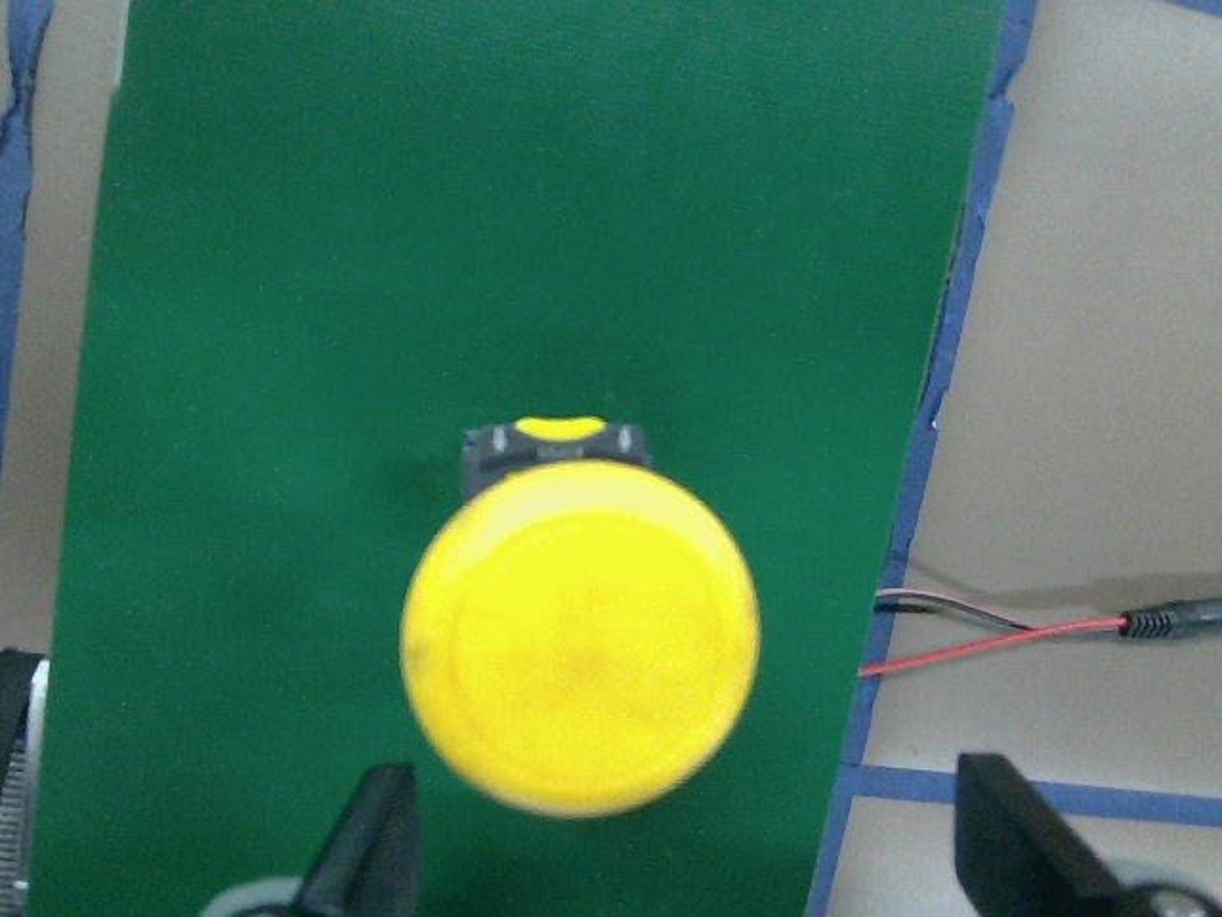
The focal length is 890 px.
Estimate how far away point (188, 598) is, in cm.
15.6
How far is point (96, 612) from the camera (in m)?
0.154
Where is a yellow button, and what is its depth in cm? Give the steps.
Pixel: (583, 621)
Endpoints: (403, 638), (758, 638)
Size in the image = 758 - 403 = 355 px
True size ≈ 5.1 cm
Depth = focal length * true size / size in the image = 890 * 5.1 / 355 = 12.8 cm
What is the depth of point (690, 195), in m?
0.160
